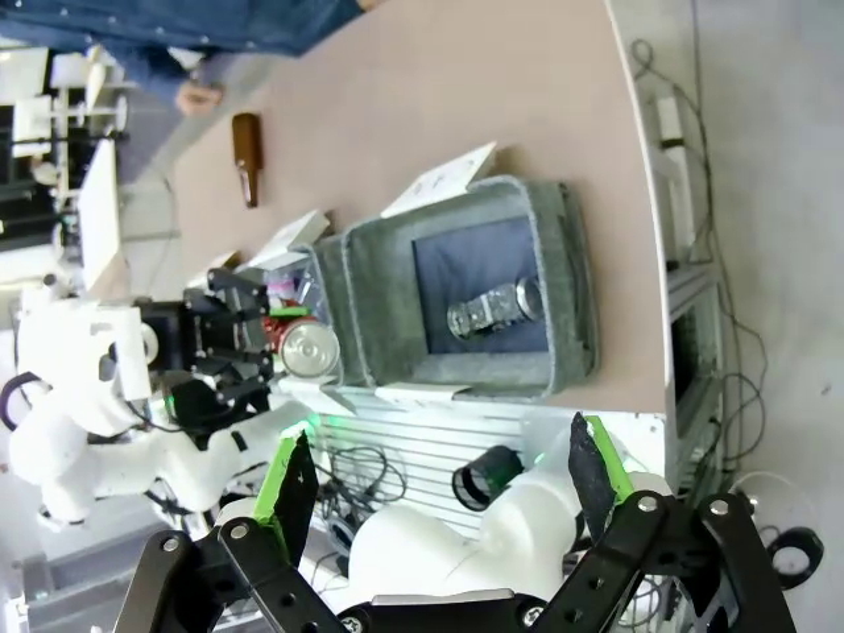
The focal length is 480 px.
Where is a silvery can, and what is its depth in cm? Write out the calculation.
Pixel: (492, 311)
Endpoints: (489, 290), (499, 329)
Apparent size = √((499 − 489)² + (329 − 290)²) = 40 px
True size ≈ 4.7 cm
Distance = focal length × true size / apparent size = 480 × 4.7 / 40 = 56.4 cm
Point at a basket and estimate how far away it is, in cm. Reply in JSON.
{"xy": [571, 290], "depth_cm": 46.5}
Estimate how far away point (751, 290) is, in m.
1.078
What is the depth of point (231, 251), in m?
1.042
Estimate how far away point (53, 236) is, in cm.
442.7
